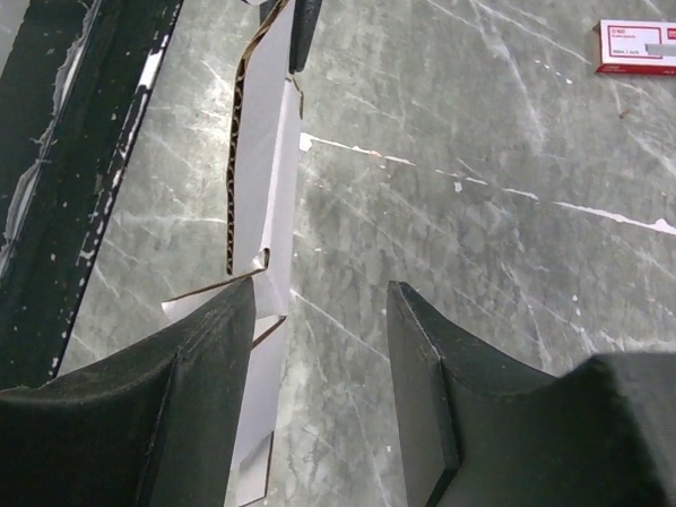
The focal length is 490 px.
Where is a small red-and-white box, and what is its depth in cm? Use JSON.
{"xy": [643, 48], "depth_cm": 38.4}
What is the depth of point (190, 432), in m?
0.089
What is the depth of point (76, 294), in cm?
36.9
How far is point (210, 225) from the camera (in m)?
0.378
